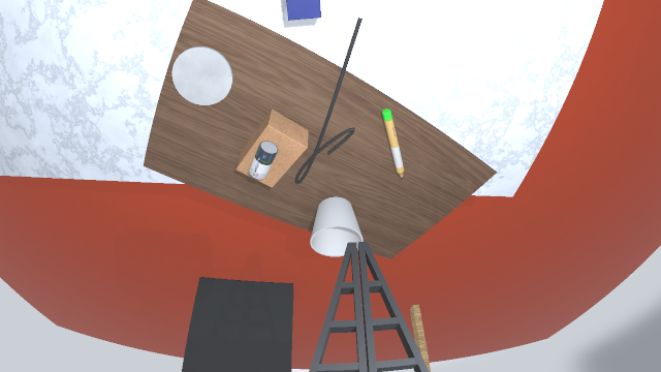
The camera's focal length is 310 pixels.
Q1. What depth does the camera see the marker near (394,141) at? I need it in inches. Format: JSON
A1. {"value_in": 18.1}

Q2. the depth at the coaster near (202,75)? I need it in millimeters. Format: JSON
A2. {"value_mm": 383}

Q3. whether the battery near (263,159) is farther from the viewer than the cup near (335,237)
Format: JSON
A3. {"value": false}

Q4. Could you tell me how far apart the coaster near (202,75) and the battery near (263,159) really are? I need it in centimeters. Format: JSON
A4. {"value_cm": 14.5}

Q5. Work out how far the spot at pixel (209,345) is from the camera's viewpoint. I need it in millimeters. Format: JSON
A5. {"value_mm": 1689}

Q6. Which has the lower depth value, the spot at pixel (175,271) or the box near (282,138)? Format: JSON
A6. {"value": "box near (282,138)"}

